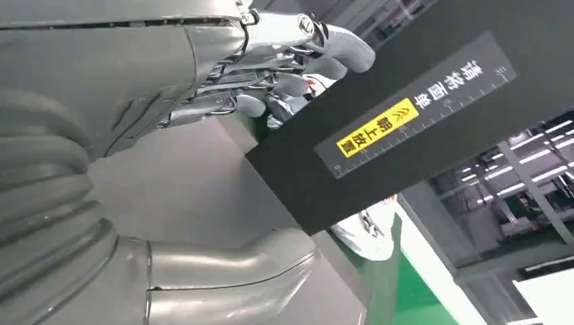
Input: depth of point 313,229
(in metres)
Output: 0.410
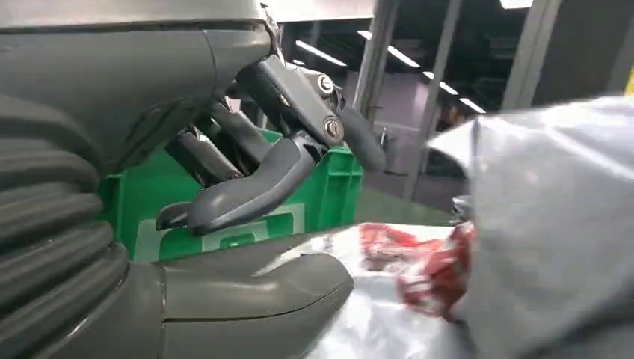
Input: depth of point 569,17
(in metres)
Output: 0.273
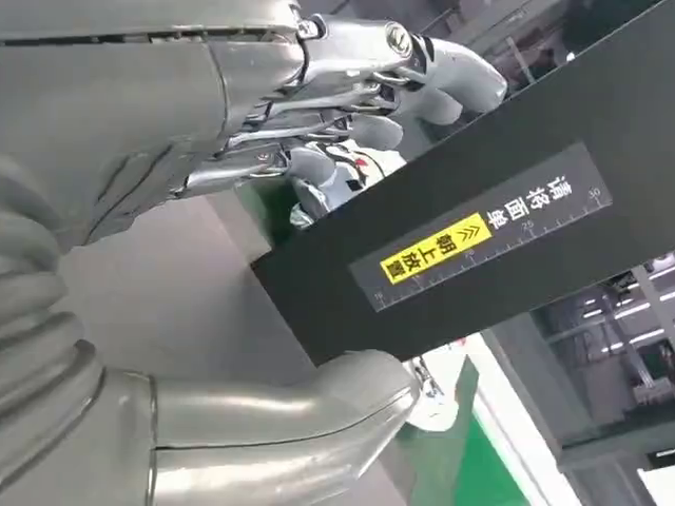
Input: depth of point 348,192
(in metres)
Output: 0.571
